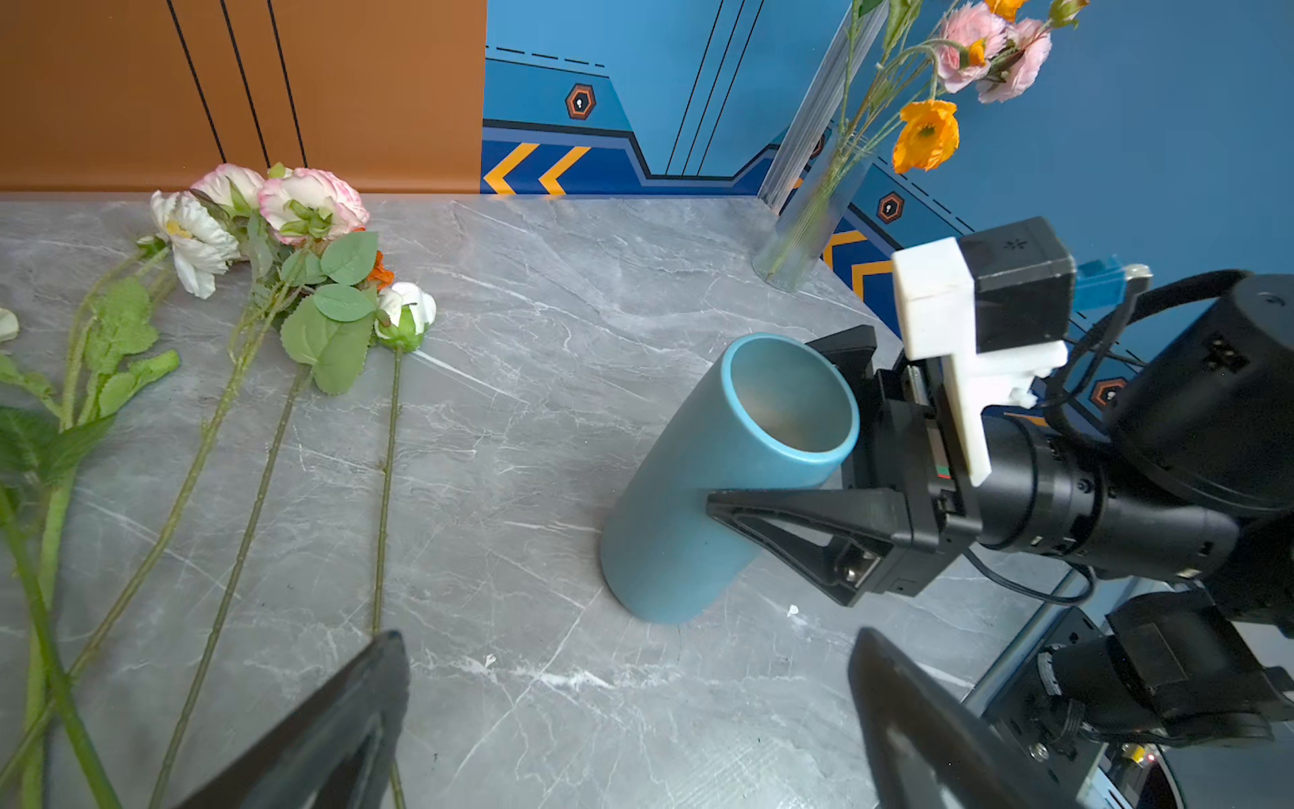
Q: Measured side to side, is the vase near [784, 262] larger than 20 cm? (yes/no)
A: No.
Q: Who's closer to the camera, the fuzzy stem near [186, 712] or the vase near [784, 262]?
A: fuzzy stem
